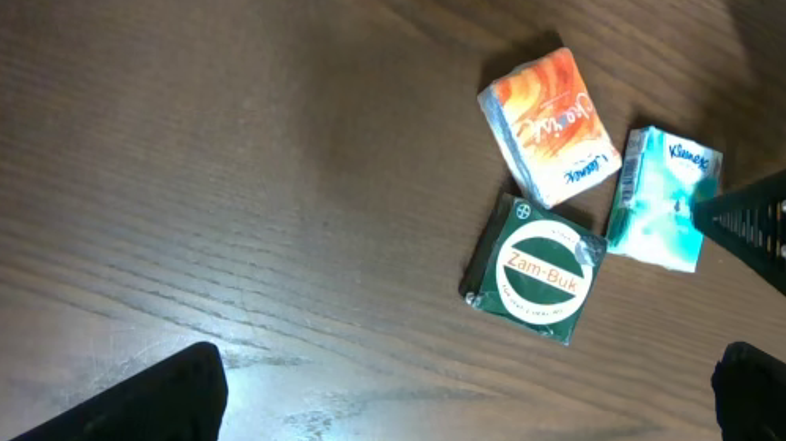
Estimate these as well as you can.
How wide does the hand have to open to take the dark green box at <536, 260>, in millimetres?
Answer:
66 mm.
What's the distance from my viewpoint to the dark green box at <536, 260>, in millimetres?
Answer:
273 mm.
